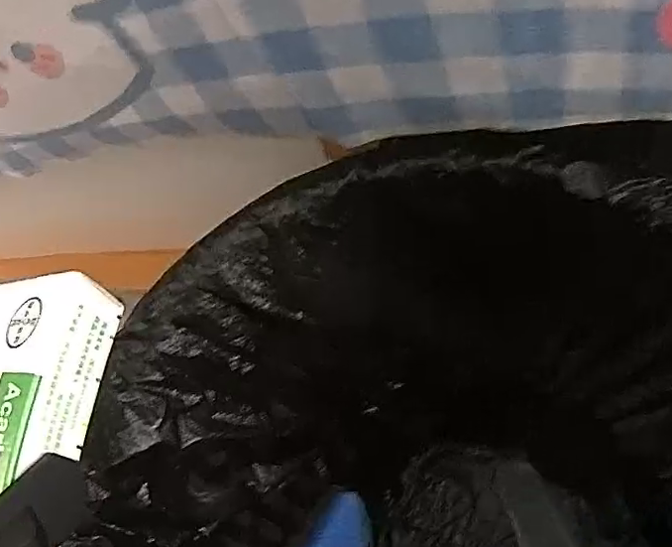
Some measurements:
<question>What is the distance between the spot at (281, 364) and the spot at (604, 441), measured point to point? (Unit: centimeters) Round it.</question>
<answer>19 cm</answer>
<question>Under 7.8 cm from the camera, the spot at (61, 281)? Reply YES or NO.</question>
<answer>NO</answer>
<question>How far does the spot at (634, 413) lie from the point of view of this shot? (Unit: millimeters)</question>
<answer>261 mm</answer>
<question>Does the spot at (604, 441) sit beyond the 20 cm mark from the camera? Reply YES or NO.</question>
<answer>YES</answer>
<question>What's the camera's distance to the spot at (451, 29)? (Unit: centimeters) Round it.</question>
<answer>13 cm</answer>
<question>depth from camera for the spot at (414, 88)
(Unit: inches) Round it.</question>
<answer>6 in</answer>
